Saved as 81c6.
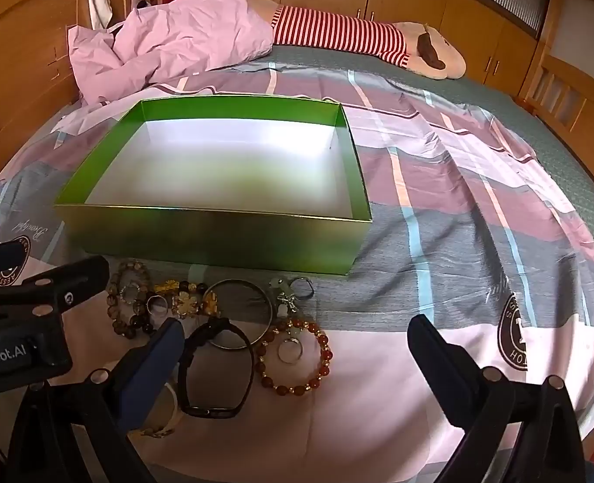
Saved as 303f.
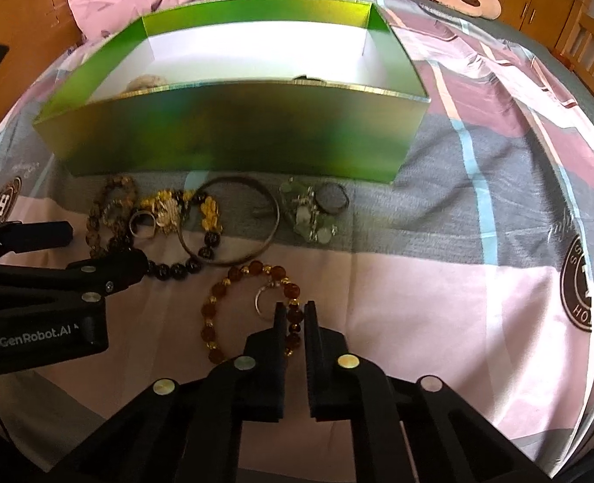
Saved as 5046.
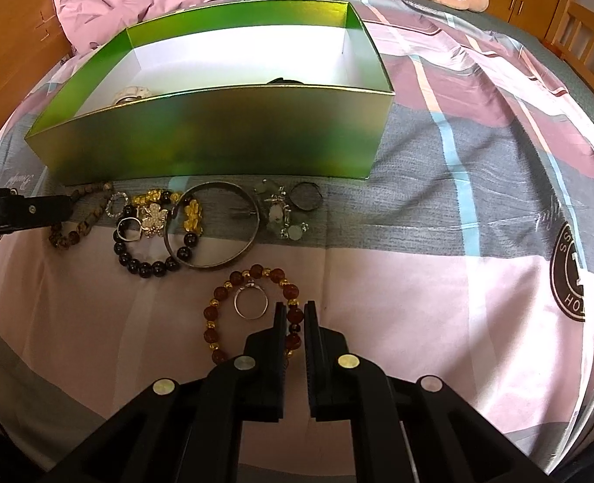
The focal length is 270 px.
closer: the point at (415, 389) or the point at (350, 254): the point at (415, 389)
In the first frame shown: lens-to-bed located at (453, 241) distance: 10.6 in
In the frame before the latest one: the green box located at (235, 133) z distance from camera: 5.5 in
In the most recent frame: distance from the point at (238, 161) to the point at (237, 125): 1.2 in
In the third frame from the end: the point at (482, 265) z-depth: 10.0 in
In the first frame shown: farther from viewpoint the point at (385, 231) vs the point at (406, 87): the point at (406, 87)
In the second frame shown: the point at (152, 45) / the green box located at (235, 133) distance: 10.0 in
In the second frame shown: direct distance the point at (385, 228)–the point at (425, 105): 3.0 in
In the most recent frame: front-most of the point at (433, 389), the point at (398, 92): the point at (433, 389)
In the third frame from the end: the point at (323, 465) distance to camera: 5.4 in
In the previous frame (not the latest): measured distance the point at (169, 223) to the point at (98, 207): 2.8 in
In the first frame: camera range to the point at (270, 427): 6.1 in
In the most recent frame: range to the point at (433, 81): 9.6 in
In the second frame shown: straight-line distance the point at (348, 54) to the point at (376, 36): 2.5 in
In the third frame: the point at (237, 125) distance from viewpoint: 5.3 in
